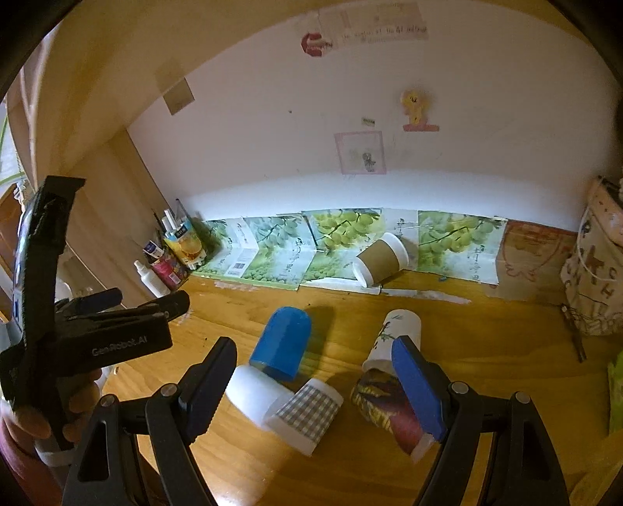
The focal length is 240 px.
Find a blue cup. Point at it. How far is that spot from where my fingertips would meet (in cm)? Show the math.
Where the fingertips would meet: pixel (318, 339), depth ≈ 12.9 cm
Blue cup: pixel (280, 348), depth ≈ 30.7 cm
Forward = object depth − fingertip depth = 30.7 − 12.9 = 17.8 cm
Right of the fingertips ≈ -4.9 cm
Down from the fingertips ≈ 6.5 cm
Distance = √(forward² + right² + down²) = √(17.8² + (-4.9)² + 6.5²) = 19.6 cm
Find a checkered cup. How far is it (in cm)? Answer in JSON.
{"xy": [306, 417], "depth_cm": 22.6}
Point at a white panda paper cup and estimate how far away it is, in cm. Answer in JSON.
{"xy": [401, 322], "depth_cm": 28.2}
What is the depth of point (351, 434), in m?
0.246
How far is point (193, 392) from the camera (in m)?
0.070
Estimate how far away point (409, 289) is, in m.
0.377
